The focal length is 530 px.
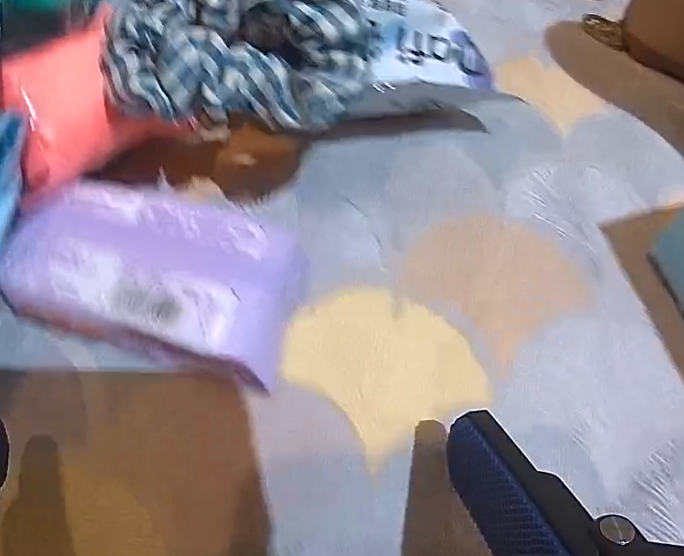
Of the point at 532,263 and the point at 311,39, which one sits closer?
the point at 311,39

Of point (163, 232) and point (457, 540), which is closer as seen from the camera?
point (457, 540)

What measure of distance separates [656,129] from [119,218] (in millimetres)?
219

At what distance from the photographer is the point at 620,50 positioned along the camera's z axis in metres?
0.235

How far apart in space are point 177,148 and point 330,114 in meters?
0.061

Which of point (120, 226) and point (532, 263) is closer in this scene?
point (120, 226)

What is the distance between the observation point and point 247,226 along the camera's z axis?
0.447 feet

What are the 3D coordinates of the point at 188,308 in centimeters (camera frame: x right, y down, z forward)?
(-3.6, 0.7, 11.9)

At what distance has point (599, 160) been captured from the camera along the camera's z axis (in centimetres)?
18.1

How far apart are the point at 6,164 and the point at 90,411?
0.225 feet

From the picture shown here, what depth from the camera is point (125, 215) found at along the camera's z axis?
0.425ft

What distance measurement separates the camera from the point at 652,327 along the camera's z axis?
0.140 meters

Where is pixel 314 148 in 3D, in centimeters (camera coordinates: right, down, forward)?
(-0.8, -4.3, 17.2)

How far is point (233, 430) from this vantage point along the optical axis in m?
0.118

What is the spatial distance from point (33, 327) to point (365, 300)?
0.299 ft

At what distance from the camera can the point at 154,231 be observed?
129mm

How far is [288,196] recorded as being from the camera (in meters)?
0.159

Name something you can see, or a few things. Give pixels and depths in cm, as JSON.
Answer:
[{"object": "pink pouch", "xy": [63, 94], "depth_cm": 12.3}, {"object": "purple wipes pack", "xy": [157, 279], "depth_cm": 12.2}, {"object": "blue checked scrunchie", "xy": [243, 47], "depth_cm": 13.0}]
